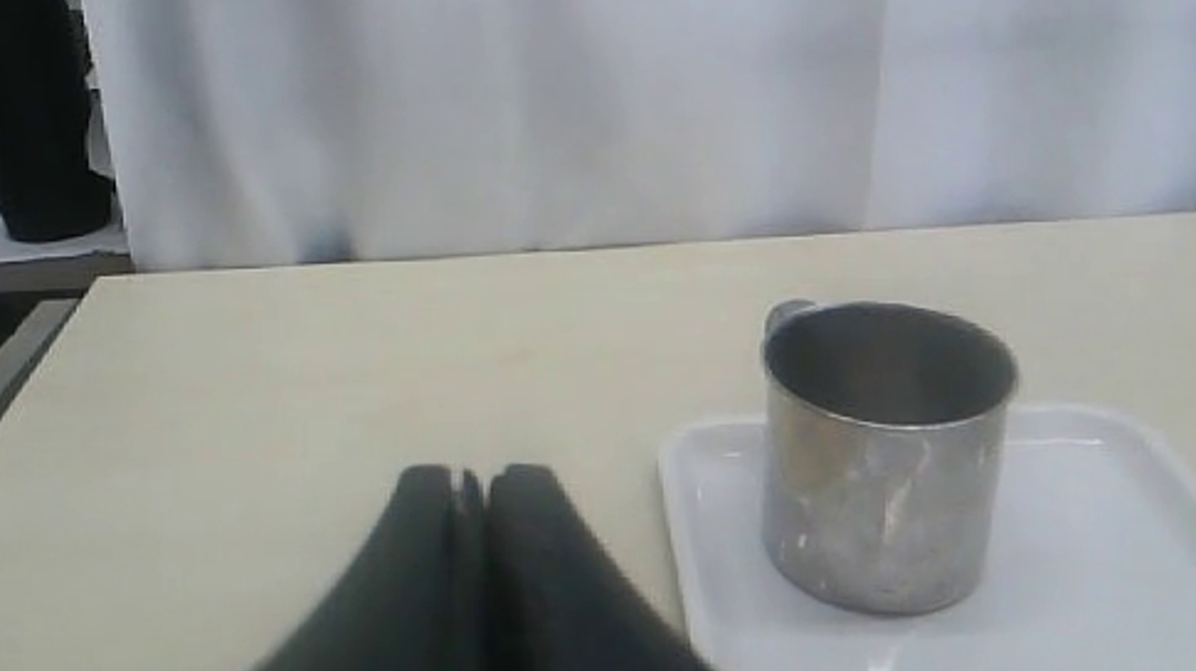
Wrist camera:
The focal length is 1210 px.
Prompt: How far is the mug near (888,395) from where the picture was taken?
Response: Roughly 0.468 metres.

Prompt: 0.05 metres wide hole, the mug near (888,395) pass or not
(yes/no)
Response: No.

